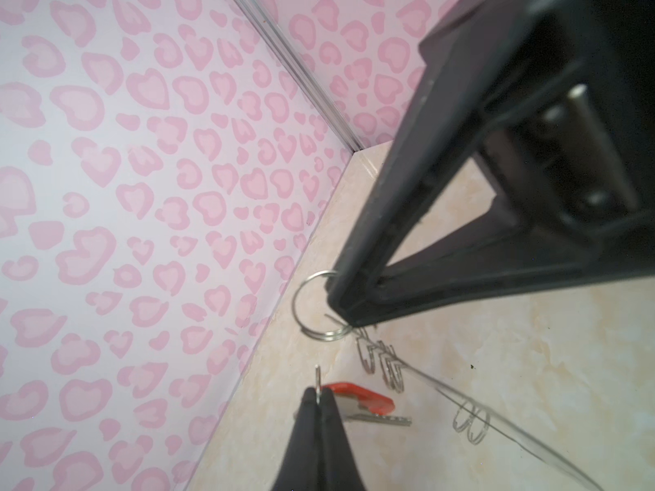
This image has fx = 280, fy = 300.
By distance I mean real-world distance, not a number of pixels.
What is the distance between pixel 288,463 and pixel 493,255, measured point to point? No need to be exact. -> 7 centimetres
From the camera's point of view, which is nearer: pixel 344,294 or pixel 110,262? -> pixel 344,294
Can you tell how far pixel 155,432 is from the camera? No need to be exact. -> 53 centimetres
When you look at this photo, can you tell me which of the two, pixel 288,463 or pixel 68,37, is positioned farther away from the camera that took it? -> pixel 68,37
Give the depth of pixel 493,255 relative to the camera. No need to be exact. -> 8 centimetres
What's the z-distance of pixel 395,62 from the camera? No need to be exact. -> 62 centimetres
So how far is pixel 155,432 from pixel 395,62? No need to be exact. -> 88 centimetres
